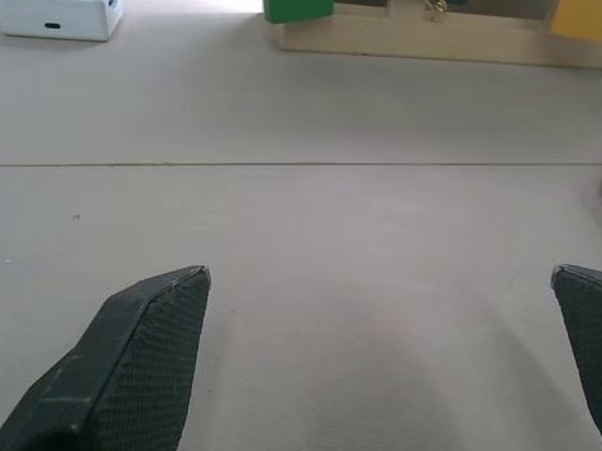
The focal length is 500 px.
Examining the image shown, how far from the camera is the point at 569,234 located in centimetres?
18.3

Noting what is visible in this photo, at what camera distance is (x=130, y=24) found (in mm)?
362

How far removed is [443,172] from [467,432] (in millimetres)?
132

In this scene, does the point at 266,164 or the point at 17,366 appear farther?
the point at 266,164

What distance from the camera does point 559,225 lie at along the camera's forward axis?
0.188 m

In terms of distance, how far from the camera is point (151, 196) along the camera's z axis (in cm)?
17.7

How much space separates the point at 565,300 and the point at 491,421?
3.4cm

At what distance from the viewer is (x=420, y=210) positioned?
0.186 m

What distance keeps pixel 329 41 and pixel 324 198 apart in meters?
0.190

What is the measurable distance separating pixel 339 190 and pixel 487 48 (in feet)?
0.798

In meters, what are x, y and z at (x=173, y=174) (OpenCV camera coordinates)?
(-0.047, -0.019, 0.191)

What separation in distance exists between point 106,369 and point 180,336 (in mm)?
24

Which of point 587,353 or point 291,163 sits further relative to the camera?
point 291,163

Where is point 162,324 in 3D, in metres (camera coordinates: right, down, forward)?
(-0.022, 0.016, 0.079)

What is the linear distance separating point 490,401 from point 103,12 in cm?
30.2

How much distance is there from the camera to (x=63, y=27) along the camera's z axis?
1.015 feet

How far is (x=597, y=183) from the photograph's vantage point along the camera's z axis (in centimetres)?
22.3

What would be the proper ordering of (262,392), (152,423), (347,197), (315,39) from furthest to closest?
(315,39), (347,197), (262,392), (152,423)

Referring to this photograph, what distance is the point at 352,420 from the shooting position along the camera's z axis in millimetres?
106

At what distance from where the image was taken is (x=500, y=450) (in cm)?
10.2

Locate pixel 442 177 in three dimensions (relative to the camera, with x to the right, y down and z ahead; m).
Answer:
(0.060, -0.020, 0.210)

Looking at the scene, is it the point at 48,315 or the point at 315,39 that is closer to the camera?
the point at 48,315

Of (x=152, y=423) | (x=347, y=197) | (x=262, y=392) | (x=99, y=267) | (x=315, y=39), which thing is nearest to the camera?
(x=152, y=423)
